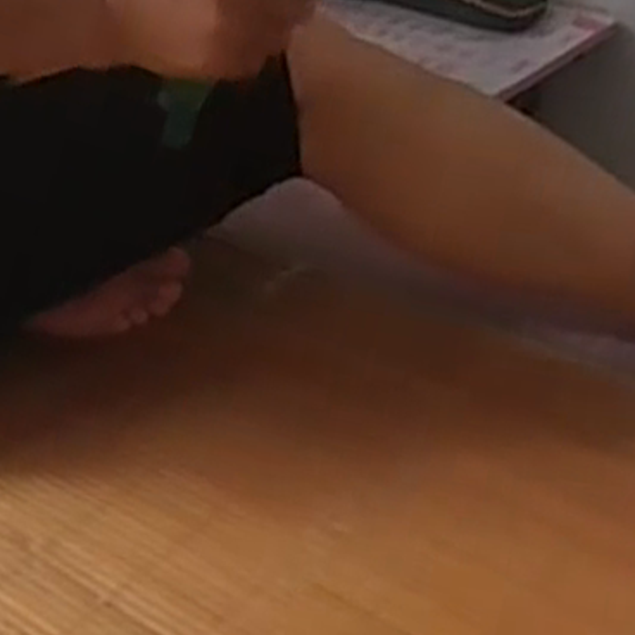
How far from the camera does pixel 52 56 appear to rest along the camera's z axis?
25.98 inches

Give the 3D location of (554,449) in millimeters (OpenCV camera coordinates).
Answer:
(142, 79, 767)

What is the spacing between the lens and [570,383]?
82.4 cm

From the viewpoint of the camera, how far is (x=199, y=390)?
84.2 centimetres

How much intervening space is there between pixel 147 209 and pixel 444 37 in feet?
1.961

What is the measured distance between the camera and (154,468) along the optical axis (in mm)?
784

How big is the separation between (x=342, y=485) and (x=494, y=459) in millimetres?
92

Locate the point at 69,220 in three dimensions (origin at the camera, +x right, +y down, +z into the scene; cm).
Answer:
(-18.1, -7.1, 92.2)

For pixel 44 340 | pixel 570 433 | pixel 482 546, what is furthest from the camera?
pixel 44 340

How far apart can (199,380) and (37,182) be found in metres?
0.196

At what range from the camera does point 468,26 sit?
1.421m

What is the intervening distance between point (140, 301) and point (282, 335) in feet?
0.361

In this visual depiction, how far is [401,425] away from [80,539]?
210mm

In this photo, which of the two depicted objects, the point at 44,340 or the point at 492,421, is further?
the point at 44,340

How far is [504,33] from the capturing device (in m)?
1.428

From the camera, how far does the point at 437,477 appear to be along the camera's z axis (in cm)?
75.4

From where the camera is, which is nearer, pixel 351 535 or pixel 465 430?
pixel 351 535

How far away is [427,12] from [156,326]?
2.293 feet

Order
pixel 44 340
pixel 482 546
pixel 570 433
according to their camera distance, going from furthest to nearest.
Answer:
1. pixel 44 340
2. pixel 570 433
3. pixel 482 546

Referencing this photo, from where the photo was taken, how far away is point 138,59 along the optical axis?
2.145 feet

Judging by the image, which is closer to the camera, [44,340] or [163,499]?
[163,499]

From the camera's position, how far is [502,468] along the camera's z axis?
0.755 meters

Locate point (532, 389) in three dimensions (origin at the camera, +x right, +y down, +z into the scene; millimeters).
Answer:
(138, 46, 823)
